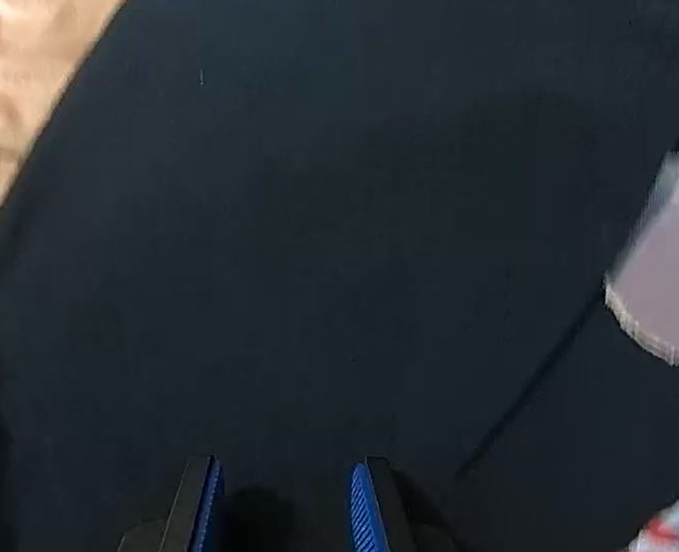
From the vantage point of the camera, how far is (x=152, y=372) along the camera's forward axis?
0.14 meters

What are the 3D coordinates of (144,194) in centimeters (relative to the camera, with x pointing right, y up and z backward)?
(-5.2, 2.2, -16.8)

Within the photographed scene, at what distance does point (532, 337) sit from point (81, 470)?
0.11 m

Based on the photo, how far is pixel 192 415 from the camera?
136mm

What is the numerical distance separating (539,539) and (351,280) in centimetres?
6.8

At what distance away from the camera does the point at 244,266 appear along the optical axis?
0.15 metres

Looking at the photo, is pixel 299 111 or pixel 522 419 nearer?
pixel 522 419

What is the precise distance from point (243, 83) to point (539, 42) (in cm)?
8.3

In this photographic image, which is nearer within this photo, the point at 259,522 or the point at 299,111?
the point at 259,522

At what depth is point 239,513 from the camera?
124 mm

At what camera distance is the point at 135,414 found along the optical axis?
140 mm

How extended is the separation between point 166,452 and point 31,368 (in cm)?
4.8

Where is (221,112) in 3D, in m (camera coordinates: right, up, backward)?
(-0.032, 0.046, -0.175)

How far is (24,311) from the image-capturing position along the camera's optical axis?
0.16m

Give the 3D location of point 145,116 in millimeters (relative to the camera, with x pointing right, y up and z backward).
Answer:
(-57, 48, -183)

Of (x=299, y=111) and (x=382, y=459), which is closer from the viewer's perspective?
(x=382, y=459)

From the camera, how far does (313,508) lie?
121 mm

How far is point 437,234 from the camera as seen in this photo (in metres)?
0.14

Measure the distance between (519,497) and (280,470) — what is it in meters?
0.05

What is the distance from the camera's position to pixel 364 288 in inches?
5.58

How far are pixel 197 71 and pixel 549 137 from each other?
0.10 metres
